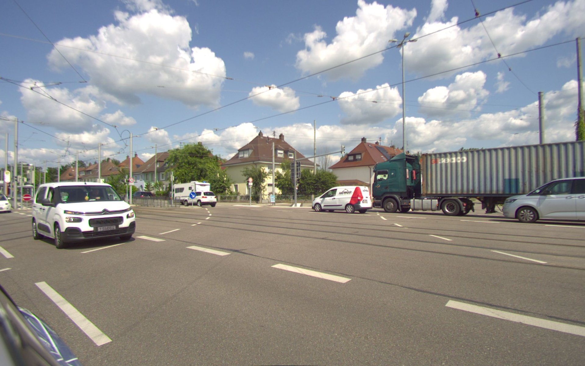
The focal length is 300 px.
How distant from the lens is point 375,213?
754 inches

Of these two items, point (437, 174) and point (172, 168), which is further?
point (172, 168)

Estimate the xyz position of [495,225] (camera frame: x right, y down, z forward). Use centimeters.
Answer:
(827, 169, 1210)

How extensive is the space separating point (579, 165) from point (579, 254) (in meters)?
10.5

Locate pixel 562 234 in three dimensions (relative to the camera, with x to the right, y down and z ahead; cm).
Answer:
(881, 163, 976)

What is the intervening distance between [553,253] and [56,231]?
12151 millimetres

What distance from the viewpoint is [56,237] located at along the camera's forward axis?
8.06 metres

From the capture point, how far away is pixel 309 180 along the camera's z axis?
4341 centimetres

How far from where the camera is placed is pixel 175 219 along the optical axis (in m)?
17.2

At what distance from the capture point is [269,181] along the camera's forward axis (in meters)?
47.9

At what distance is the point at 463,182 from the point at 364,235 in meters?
10.5

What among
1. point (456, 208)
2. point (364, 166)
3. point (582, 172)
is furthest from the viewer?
point (364, 166)

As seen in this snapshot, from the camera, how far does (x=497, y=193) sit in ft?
53.0

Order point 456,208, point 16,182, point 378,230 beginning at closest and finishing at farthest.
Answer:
point 378,230, point 456,208, point 16,182

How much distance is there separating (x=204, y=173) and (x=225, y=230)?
40639 mm

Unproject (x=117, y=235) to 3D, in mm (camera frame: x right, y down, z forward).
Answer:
(-5177, 1577, 9211)

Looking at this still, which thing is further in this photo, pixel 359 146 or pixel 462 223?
pixel 359 146

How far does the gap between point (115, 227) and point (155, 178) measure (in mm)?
55349

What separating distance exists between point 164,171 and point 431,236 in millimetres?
62334

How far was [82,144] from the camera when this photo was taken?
23951 mm

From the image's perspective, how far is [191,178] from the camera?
164 feet

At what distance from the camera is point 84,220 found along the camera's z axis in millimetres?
8419

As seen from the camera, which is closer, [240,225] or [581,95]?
[240,225]
